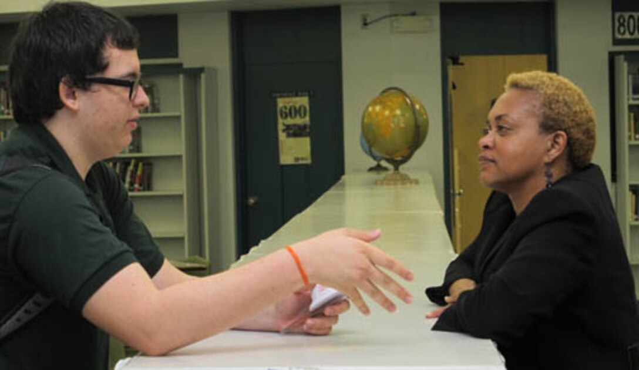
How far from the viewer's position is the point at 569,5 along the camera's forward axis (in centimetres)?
768

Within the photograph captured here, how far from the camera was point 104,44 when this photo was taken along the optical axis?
144 cm

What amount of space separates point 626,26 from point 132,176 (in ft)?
15.6

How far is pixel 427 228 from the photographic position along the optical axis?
277 cm

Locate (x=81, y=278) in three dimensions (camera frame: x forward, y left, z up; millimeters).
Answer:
(1202, 336, -132)

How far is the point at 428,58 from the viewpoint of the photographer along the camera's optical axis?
25.6ft

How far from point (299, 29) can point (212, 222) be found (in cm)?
201

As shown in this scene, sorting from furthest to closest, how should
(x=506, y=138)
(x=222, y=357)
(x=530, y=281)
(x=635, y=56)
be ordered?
(x=635, y=56)
(x=506, y=138)
(x=530, y=281)
(x=222, y=357)

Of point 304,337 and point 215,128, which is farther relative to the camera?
point 215,128

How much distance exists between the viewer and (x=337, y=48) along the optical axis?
26.2 feet

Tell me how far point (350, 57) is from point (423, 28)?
706mm

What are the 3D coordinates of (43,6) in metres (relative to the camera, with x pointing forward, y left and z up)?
(1.51, 0.49, 0.32)

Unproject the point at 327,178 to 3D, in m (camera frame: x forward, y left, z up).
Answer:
(8.09, -0.08, 0.06)

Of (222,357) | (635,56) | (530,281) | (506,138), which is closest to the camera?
(222,357)

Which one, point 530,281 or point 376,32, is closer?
point 530,281

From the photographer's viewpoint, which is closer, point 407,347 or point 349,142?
point 407,347

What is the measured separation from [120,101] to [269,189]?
6735mm

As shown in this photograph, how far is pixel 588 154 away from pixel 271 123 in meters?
6.38

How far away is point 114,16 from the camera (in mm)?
1486

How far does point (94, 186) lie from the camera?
163 cm

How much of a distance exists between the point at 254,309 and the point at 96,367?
0.42 meters

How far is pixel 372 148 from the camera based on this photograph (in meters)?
4.80

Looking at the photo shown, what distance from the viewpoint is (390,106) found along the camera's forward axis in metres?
4.68
